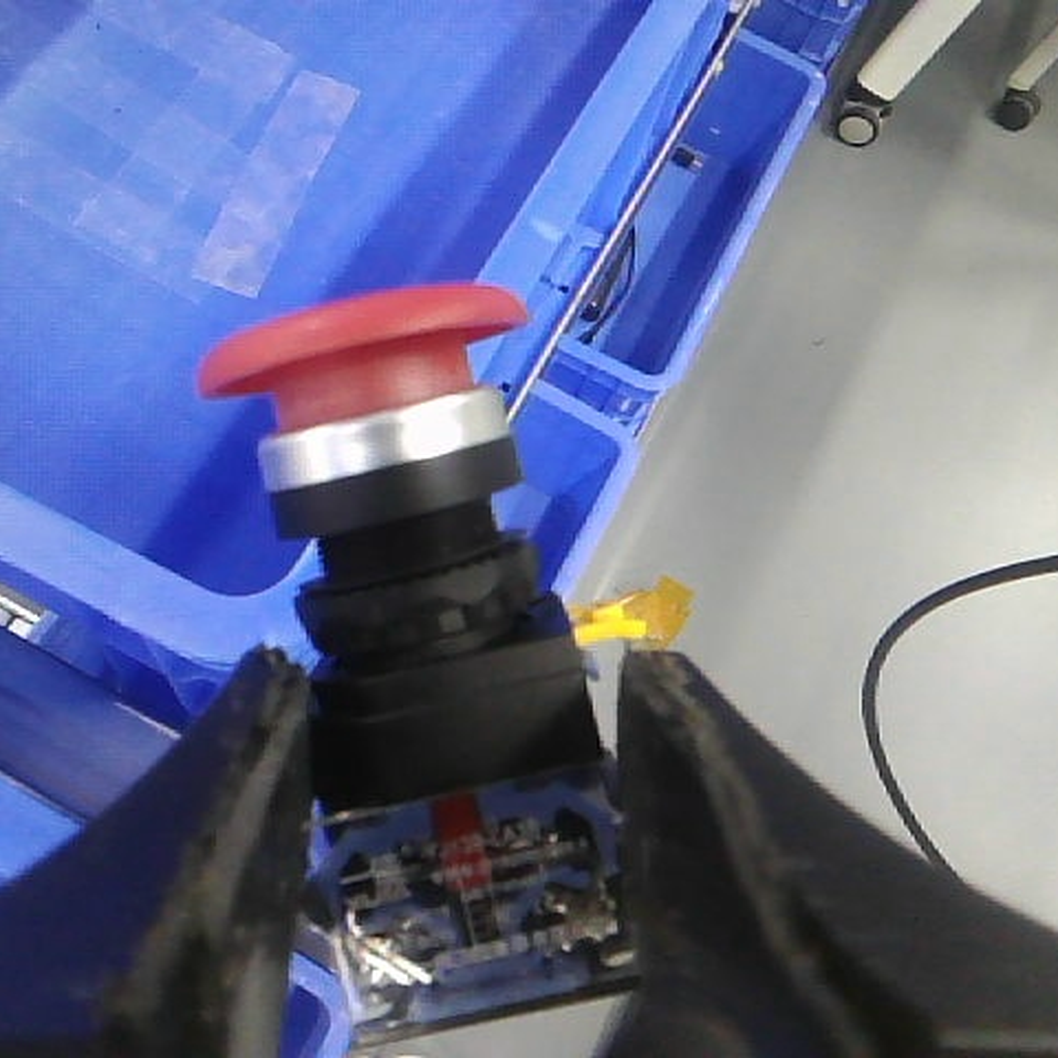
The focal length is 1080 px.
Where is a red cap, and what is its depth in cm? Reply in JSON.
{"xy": [384, 351], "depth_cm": 11.4}
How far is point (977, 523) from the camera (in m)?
1.394
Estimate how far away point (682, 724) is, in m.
0.094
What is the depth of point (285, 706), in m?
0.099
